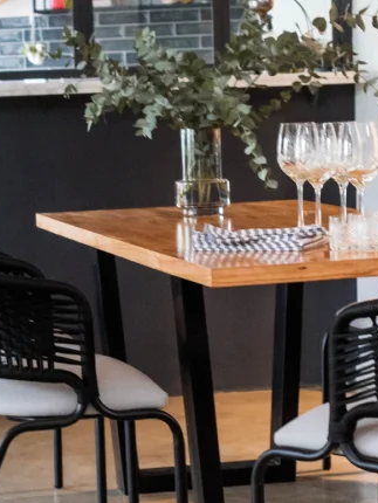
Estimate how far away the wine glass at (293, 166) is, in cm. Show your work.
Edge pixels: (302, 122), (298, 226)
Real size ~ 24.3 cm
Apparent size = sqrt((302 - 298)**2 + (226 - 122)**2) = 104 px
Focal length ~ 2050 px
Depth = focal length * real size / apparent size = 2050 * 24.3 / 104 = 479.0 cm
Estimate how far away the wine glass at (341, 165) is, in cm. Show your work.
Edge pixels: (343, 122), (341, 219)
Real size ~ 22.1 cm
Apparent size = sqrt((343 - 341)**2 + (219 - 122)**2) = 97 px
Depth = focal length * real size / apparent size = 2050 * 22.1 / 97 = 467.1 cm
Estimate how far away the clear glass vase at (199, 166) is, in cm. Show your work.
Edge pixels: (203, 129), (202, 215)
Real size ~ 23.3 cm
Apparent size = sqrt((203 - 202)**2 + (215 - 129)**2) = 86 px
Depth = focal length * real size / apparent size = 2050 * 23.3 / 86 = 555.4 cm
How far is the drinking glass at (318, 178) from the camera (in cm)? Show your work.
Edge pixels: (325, 123), (316, 225)
Real size ~ 23.5 cm
Apparent size = sqrt((325 - 316)**2 + (225 - 123)**2) = 102 px
Depth = focal length * real size / apparent size = 2050 * 23.5 / 102 = 472.3 cm
